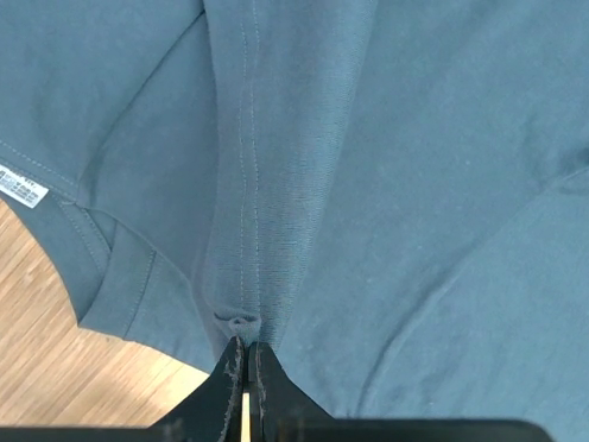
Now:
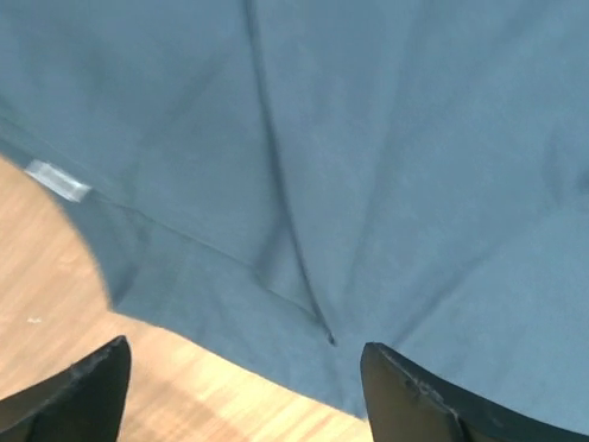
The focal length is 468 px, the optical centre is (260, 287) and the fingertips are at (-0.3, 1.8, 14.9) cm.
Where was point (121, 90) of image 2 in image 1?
[76, 81]
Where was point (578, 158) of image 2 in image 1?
[557, 141]
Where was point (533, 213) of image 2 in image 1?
[516, 197]
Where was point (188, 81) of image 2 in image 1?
[144, 66]
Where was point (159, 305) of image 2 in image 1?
[128, 317]
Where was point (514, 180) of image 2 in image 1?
[495, 164]
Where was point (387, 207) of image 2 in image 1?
[368, 199]
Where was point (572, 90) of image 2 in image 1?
[546, 73]
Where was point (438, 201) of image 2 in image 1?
[420, 190]
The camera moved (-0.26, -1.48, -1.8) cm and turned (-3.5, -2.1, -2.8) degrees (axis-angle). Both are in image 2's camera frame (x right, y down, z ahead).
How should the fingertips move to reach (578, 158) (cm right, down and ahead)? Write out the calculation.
Same point in image 1: (557, 141)
Lens distortion: small
Corrected for the turn = (557, 141) rotated by (3.5, 2.1, 2.8) degrees = (596, 121)
Disparity in y = 121 - 158 = -37 px
Pixels from centre = 121 - 287 = -166 px
Depth = (focal length * move down - pixels from centre * move ahead) / disparity = (468 * (-1.48) - (-166) * (-1.8)) / (-37) = (-692.64 - 298.8) / (-37) = -991.44 / (-37) = 26.8 cm
Right of the camera ≈ 18.5 cm
Down from the camera ≈ -7.5 cm
From the fingertips = (right, down, depth) - fingertips = (18.5, -7.5, 26.8) - (-0.3, 1.8, 14.9) = (18.8, -9.3, 11.9) cm
Between the fingers? no
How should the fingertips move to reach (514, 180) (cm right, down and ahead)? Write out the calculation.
Same point in image 1: (495, 164)
Lens distortion: small
Corrected for the turn = (495, 164) rotated by (3.5, 2.1, 2.8) degrees = (528, 143)
Disparity in y = 143 - 180 = -37 px
Pixels from centre = 143 - 287 = -144 px
Depth = (focal length * move down - pixels from centre * move ahead) / disparity = (468 * (-1.48) - (-144) * (-1.8)) / (-37) = (-692.64 - 259.2) / (-37) = -951.84 / (-37) = 25.7 cm
Right of the camera ≈ 14.2 cm
Down from the camera ≈ -6.0 cm
From the fingertips = (right, down, depth) - fingertips = (14.2, -6.0, 25.7) - (-0.3, 1.8, 14.9) = (14.5, -7.8, 10.8) cm
Between the fingers? no
